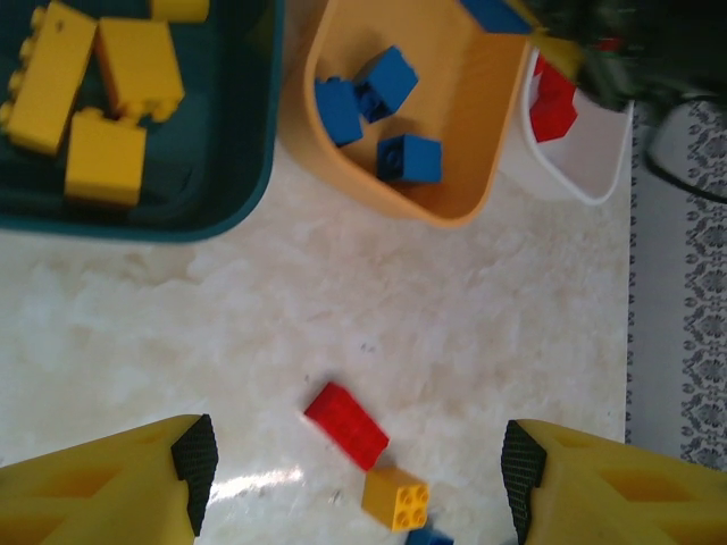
> Suppose the dark teal tub at pixel (x=208, y=161) gets flicked horizontally so it crosses the whole picture before leaving. Does it go left or right?
right
> If the gripper were lined up over the blue brick at pixel (x=387, y=80) but meant to reach the yellow lego at pixel (x=57, y=53), which way should it shift in the image, right or left?
left
> Which way should a wrist camera swing, right or left, to re-center its view from the blue brick at pixel (x=387, y=80) to the yellow lego at pixel (x=57, y=53)?
left
> Which image half, right or left, should the arm drop a lid in so it shares a side with the part of the dark teal tub at pixel (x=208, y=161)?
left
